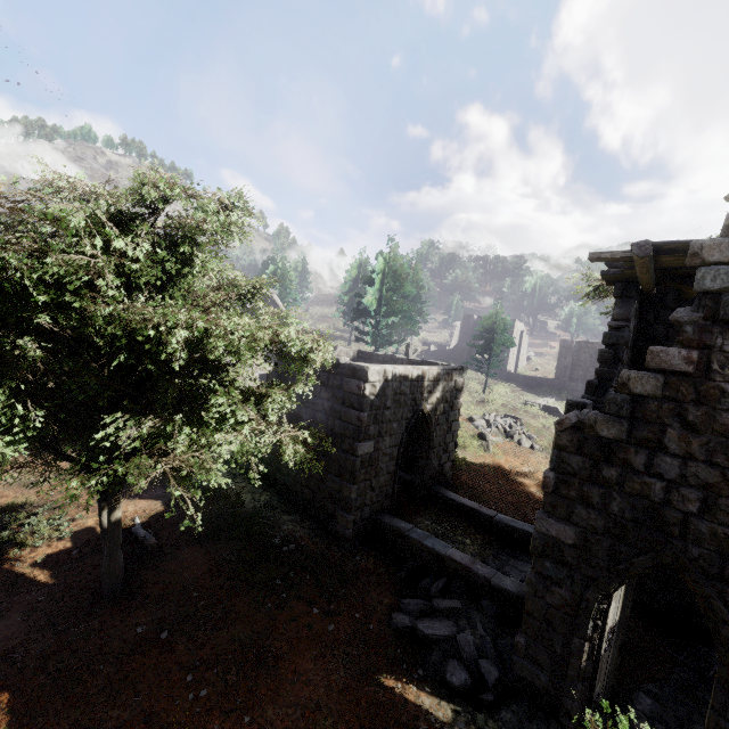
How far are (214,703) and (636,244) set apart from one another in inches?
407

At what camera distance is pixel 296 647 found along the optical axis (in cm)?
706

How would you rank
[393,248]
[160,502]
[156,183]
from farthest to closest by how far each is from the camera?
[393,248]
[160,502]
[156,183]

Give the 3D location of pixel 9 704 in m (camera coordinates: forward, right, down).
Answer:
(5.52, -5.37, 5.15)

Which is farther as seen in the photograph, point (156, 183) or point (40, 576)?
point (40, 576)

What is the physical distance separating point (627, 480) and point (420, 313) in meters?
33.3

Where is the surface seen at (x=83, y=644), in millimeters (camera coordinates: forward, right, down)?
(6520, -5022, 5002)

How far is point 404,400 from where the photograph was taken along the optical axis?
11.4m

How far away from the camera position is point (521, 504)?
1471cm

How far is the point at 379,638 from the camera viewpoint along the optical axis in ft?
25.7

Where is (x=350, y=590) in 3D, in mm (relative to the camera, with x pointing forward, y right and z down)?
(8828, -345, 5476)

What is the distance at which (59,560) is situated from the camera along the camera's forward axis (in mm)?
8758

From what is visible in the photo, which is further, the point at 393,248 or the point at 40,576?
the point at 393,248

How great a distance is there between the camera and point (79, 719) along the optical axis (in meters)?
5.49

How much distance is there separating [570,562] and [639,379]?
11.4 feet

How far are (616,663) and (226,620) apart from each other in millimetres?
7923

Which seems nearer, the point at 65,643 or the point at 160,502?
the point at 65,643

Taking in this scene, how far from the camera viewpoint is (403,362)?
1584 cm

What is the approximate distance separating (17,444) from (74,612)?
4.10 metres

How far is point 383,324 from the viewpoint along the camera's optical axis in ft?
92.1

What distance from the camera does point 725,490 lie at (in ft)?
17.4

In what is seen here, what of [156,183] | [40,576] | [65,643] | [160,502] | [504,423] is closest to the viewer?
[156,183]

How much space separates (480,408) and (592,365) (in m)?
18.1
